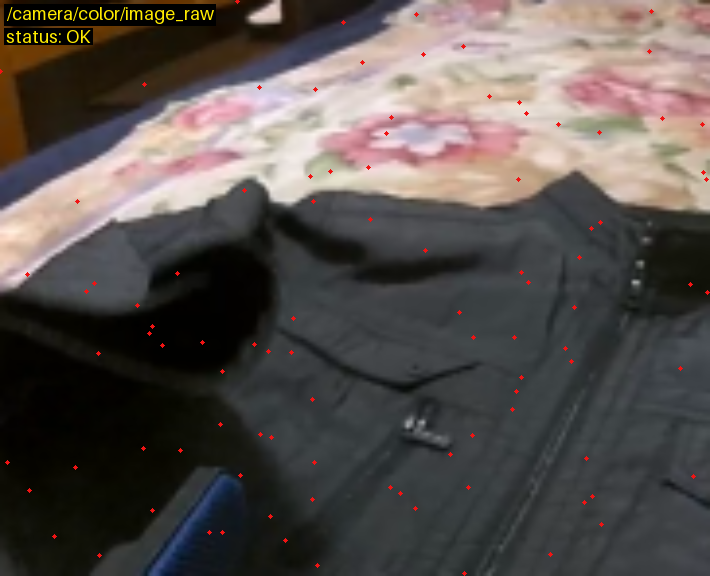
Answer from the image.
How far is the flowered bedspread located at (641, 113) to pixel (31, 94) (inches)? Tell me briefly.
Looks like 48 inches.
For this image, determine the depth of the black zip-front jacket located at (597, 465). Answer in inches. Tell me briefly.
10 inches, roughly.
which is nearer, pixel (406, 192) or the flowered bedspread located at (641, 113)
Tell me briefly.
Pixel (406, 192), by the look of it.
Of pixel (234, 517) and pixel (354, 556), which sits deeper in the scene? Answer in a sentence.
The more distant is pixel (354, 556).
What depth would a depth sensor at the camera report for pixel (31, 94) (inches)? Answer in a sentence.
Its depth is about 50 inches.
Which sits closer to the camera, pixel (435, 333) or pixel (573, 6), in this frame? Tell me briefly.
Going with pixel (435, 333).
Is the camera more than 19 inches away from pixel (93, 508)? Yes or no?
no
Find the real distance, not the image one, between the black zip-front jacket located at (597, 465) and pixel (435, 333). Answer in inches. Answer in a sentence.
I'd say 5 inches.
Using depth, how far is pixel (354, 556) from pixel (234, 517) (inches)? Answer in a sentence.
It comes to 6 inches.
